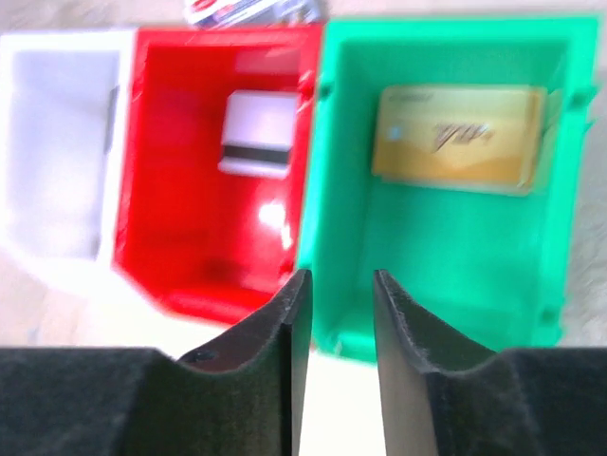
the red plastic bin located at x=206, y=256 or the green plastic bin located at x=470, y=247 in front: The green plastic bin.
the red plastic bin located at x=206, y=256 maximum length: 17.3 cm.
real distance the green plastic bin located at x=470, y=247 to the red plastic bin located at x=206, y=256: 18.8 cm.
